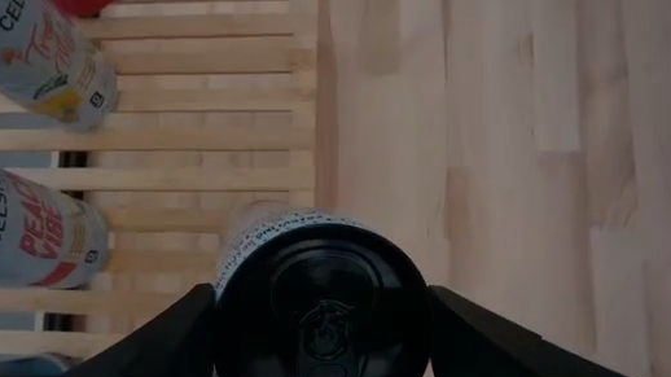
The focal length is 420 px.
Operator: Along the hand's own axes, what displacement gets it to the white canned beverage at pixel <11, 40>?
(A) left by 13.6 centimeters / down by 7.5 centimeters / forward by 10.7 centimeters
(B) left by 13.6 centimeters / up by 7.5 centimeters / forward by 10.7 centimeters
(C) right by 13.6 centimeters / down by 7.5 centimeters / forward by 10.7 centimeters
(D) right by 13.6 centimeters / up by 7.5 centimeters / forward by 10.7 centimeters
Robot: B
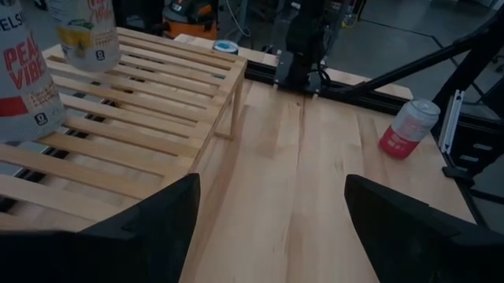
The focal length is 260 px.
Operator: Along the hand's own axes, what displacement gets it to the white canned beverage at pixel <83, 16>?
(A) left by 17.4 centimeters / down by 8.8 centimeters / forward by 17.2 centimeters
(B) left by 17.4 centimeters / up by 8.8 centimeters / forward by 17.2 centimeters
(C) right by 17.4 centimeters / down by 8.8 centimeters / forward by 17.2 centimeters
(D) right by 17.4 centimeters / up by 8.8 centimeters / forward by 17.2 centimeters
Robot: B
